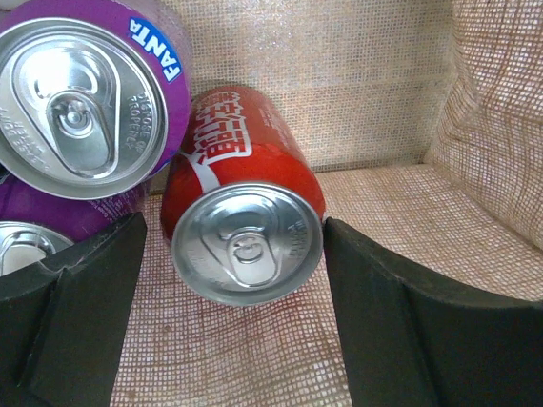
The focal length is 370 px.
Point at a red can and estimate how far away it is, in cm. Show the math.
Location: (243, 204)
Edge pixels: (161, 221), (310, 171)
Size in pixels = sqrt((310 - 161)^2 + (221 - 171)^2) = 157 px
Real size ≈ 5.4 cm
Depth = focal length * real size / size in pixels = 370 * 5.4 / 157 = 12.7 cm
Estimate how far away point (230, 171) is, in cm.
11.9
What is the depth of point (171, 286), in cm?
18.5
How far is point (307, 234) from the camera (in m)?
0.127
